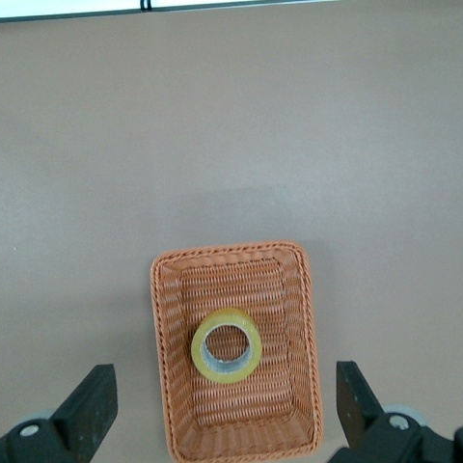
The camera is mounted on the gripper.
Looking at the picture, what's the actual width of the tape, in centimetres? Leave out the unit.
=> 11.2
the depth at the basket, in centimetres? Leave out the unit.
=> 58.4
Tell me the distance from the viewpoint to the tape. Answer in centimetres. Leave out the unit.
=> 59.7
